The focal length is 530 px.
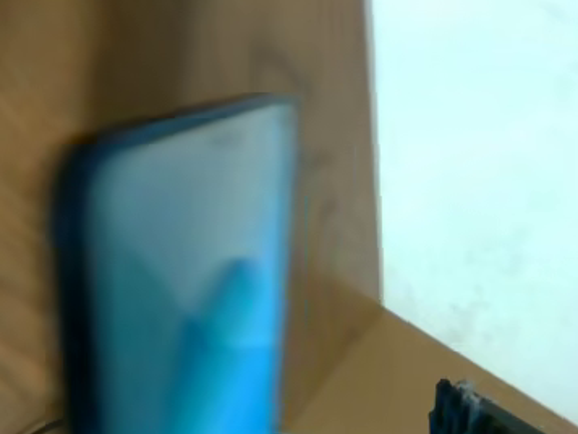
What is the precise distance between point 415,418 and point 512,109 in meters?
0.591

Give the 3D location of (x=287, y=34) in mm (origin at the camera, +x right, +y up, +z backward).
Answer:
(-2, 111, -327)

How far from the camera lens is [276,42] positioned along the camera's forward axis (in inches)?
12.64

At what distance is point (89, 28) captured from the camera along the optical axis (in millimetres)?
211

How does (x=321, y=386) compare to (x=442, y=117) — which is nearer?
(x=442, y=117)

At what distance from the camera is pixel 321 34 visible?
0.357m

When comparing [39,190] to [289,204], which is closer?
[39,190]

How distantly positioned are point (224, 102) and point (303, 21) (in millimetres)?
76

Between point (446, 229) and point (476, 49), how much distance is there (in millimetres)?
258

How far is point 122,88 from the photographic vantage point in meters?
0.240

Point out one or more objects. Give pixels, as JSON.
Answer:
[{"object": "blurred phone", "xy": [187, 310]}]

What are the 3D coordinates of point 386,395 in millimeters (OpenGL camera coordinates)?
(150, -285, -861)

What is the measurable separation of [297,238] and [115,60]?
295 millimetres

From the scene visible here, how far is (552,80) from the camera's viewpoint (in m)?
0.354

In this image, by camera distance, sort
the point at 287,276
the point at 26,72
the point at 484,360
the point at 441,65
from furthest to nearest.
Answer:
the point at 484,360 → the point at 287,276 → the point at 441,65 → the point at 26,72

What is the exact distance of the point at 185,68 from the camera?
0.881ft

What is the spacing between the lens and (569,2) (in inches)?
12.09

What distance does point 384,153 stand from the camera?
1.791 feet
